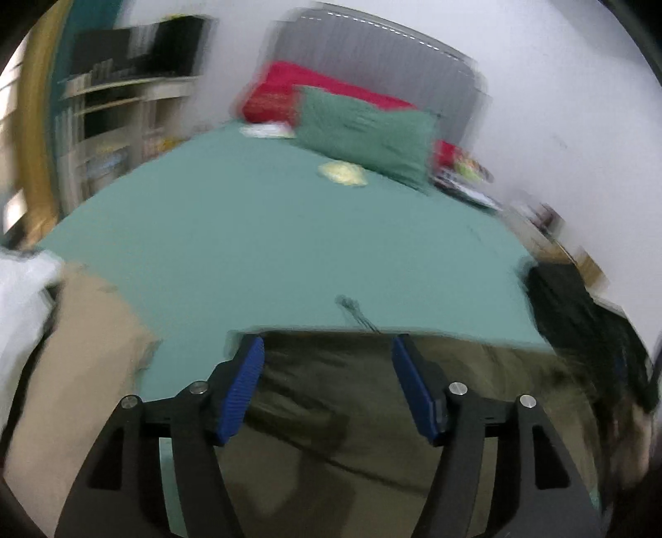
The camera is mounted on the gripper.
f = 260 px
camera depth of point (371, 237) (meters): 0.52
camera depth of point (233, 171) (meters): 0.59
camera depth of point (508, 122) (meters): 1.30
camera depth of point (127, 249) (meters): 0.29
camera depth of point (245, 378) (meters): 0.09
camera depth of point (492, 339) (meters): 0.38
